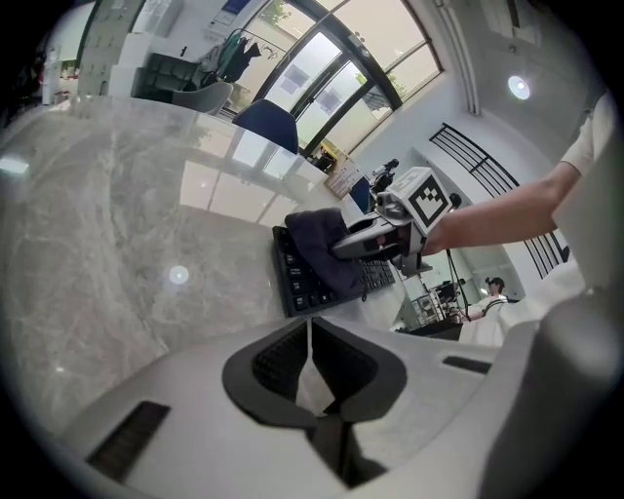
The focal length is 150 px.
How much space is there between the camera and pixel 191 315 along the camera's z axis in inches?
4.16

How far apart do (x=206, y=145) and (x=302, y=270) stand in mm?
322

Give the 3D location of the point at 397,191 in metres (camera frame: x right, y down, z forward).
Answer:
(0.129, -0.080, 0.190)

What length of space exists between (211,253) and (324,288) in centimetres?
15.6

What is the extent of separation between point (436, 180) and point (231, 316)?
0.29m

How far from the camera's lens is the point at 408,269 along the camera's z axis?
0.22m

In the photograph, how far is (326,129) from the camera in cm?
284.9

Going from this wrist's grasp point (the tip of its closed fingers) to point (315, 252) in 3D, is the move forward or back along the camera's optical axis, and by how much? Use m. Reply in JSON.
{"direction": "forward", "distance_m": 0.105}

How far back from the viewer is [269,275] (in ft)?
0.61

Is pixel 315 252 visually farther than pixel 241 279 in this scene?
Yes

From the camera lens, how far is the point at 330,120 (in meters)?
2.69

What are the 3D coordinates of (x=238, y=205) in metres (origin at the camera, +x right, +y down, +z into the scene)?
(-0.112, -0.064, 0.215)

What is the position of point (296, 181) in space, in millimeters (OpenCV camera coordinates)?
(-36, -185, 404)

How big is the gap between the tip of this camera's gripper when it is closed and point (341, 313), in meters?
0.14

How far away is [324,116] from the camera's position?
2.62 meters

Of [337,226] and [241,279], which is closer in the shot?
[241,279]

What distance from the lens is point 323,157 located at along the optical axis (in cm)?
316.9

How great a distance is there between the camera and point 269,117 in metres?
0.69

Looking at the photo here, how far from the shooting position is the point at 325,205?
44.0cm

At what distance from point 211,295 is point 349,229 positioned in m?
0.23

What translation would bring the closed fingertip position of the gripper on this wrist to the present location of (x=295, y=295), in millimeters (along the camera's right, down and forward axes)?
(-25, 8, 64)

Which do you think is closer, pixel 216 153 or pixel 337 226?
pixel 337 226

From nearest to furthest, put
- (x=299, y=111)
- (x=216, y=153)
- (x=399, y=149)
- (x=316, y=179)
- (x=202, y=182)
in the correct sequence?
(x=202, y=182) → (x=216, y=153) → (x=316, y=179) → (x=299, y=111) → (x=399, y=149)

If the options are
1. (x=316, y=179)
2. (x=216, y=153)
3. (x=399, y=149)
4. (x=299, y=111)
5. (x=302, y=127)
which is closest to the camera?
(x=216, y=153)

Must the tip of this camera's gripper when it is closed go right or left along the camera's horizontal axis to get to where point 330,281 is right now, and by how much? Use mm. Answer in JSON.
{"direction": "right", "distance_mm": 23}

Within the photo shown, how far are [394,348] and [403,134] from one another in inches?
187.26

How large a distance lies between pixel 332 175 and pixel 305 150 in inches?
132.41
